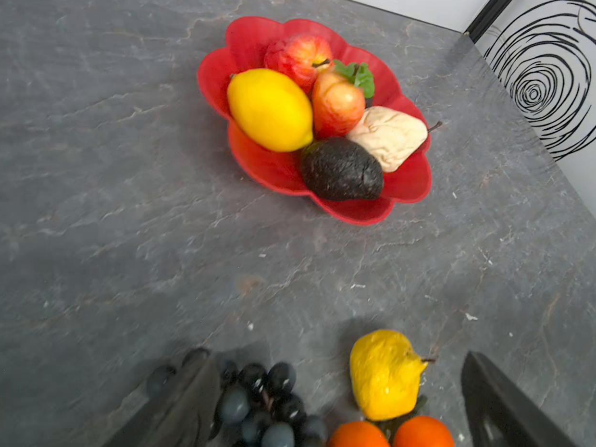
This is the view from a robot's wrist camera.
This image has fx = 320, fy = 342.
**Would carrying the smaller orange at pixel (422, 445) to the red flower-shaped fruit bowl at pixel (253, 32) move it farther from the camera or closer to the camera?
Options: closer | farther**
farther

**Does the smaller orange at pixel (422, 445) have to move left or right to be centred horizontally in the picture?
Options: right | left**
left

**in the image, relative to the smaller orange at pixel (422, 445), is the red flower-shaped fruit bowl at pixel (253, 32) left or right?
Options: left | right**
left

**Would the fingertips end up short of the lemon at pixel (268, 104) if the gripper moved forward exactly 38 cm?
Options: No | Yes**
No

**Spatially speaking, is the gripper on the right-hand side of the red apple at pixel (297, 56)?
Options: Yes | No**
Yes

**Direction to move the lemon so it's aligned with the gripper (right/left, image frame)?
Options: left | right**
right

